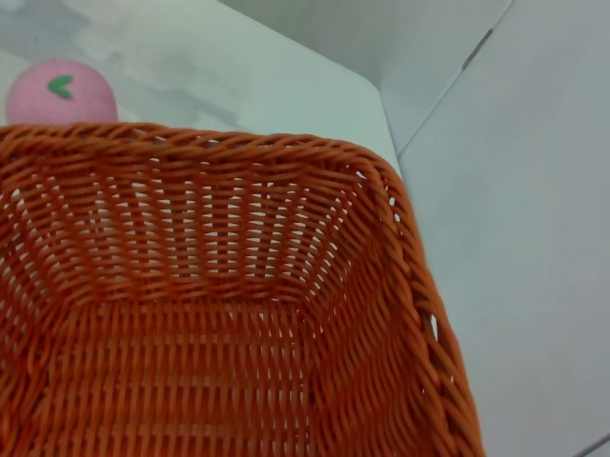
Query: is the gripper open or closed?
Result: Can't tell, no gripper fingers are visible in the frame.
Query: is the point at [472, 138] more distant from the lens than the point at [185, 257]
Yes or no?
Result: Yes
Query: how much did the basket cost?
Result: can't tell from a photo
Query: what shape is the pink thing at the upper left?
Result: round, like a ball
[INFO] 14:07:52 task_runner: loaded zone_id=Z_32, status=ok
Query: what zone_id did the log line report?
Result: The zone_id is Z_32.
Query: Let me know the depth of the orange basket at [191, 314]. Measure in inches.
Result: 13.8 inches
